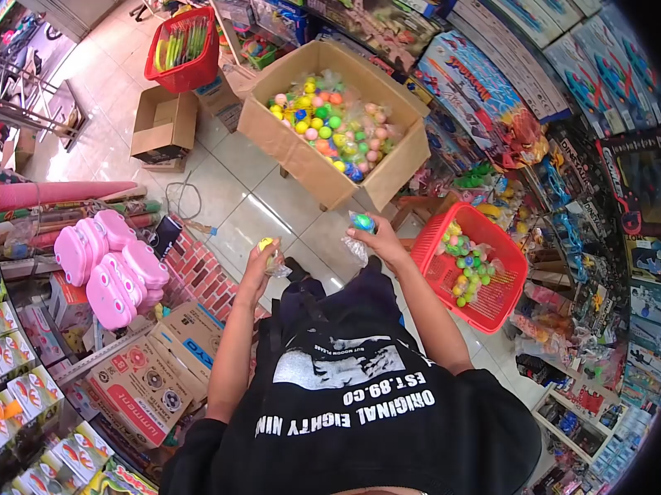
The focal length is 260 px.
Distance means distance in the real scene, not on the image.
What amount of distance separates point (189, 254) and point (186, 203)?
12.86 inches

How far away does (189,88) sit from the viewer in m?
0.815

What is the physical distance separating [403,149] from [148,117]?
1483mm

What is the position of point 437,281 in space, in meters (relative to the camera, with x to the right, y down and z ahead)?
(0.403, 0.126, 0.888)

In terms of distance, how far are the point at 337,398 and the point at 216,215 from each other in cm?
142.6

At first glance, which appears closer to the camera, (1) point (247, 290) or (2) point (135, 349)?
(1) point (247, 290)

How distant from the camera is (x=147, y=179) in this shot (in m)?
1.340

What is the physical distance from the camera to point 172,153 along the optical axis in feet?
3.786

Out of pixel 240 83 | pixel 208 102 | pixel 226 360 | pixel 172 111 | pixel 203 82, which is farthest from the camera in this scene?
pixel 240 83

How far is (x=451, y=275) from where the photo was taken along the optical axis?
870 millimetres

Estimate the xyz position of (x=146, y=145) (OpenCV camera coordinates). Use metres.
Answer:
(-0.955, -0.547, 0.999)

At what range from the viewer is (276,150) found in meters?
0.655

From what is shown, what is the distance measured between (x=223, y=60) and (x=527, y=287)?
2.522 metres

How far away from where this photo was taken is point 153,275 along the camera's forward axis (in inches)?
32.37

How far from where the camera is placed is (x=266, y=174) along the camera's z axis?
1472mm

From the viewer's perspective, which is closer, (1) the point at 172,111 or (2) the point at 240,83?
(1) the point at 172,111

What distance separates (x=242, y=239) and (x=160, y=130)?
0.815 m

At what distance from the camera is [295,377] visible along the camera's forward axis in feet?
0.963

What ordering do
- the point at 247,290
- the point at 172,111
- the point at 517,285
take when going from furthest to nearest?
1. the point at 172,111
2. the point at 517,285
3. the point at 247,290

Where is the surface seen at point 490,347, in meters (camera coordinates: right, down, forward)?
(1.309, 0.786, 1.637)

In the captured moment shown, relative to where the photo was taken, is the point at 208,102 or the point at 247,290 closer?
the point at 247,290

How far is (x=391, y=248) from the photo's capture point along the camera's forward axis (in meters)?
0.511

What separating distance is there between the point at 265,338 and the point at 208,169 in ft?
4.280
